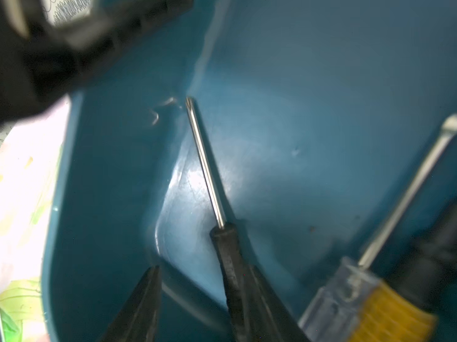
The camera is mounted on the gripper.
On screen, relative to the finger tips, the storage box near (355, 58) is higher.
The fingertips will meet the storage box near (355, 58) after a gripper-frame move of 7.3 cm right, 8.4 cm up and 4.5 cm forward.
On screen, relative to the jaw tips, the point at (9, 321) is lower.
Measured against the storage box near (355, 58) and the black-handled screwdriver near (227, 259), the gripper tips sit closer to the black-handled screwdriver.
